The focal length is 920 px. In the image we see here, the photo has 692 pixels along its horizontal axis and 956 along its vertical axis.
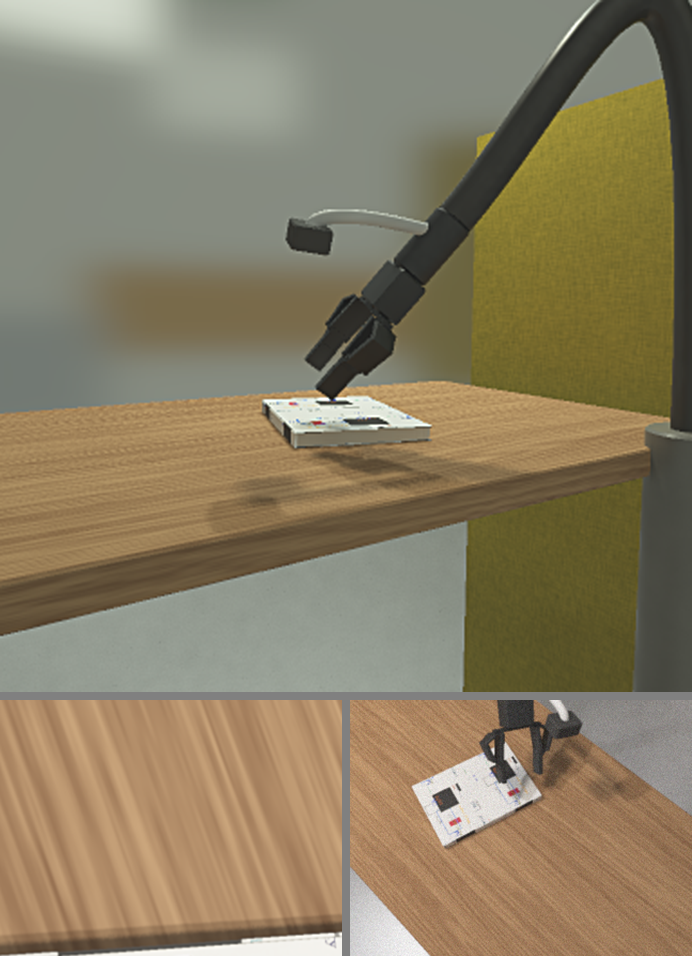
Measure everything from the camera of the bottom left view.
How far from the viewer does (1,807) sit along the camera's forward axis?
8.00 inches

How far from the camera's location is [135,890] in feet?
0.69

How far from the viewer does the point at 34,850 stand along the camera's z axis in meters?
0.20

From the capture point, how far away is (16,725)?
0.682 feet

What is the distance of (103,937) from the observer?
8.15 inches

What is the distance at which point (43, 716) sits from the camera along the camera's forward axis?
0.21 metres

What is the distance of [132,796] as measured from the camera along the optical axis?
21.6cm

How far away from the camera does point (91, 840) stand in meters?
0.21

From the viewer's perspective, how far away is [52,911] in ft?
0.67
